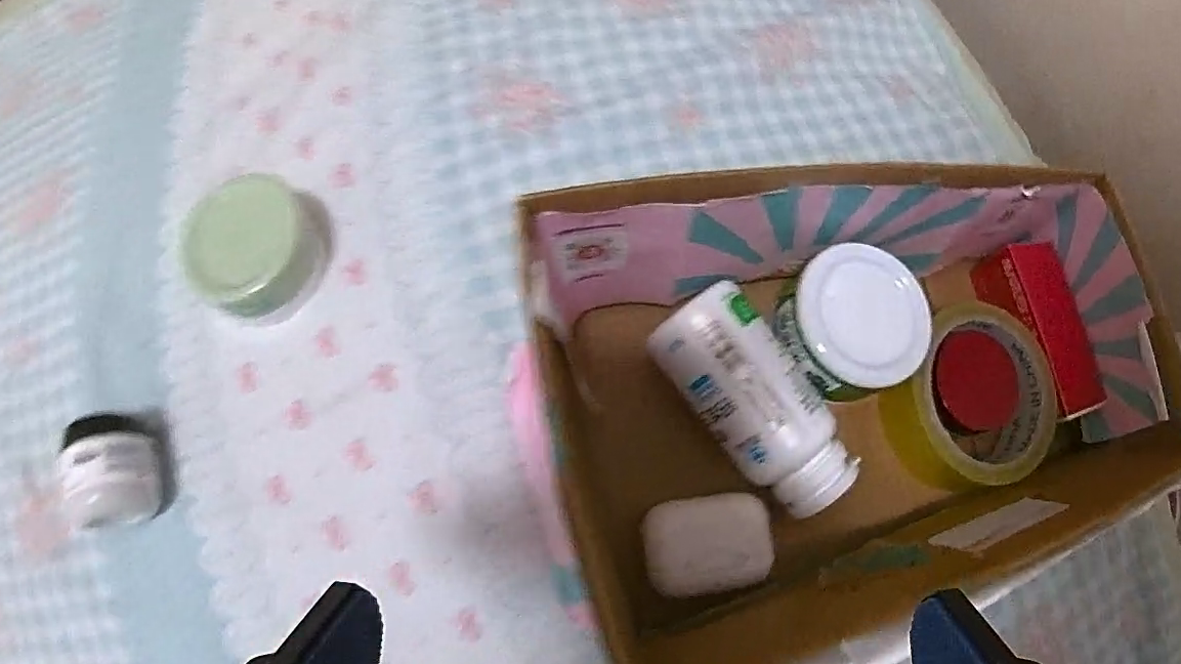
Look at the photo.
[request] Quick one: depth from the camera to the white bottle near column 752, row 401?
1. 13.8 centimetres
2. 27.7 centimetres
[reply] 2.
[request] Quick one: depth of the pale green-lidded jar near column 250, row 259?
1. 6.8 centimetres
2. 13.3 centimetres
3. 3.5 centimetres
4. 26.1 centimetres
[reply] 4.
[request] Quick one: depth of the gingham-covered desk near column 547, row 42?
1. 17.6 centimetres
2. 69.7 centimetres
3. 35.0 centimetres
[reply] 3.
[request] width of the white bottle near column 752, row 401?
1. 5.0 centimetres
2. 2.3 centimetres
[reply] 1.
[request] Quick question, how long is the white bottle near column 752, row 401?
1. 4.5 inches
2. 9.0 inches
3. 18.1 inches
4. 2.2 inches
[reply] 1.
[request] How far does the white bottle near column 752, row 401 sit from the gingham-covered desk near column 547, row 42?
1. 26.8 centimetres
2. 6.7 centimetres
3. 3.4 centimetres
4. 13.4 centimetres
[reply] 1.
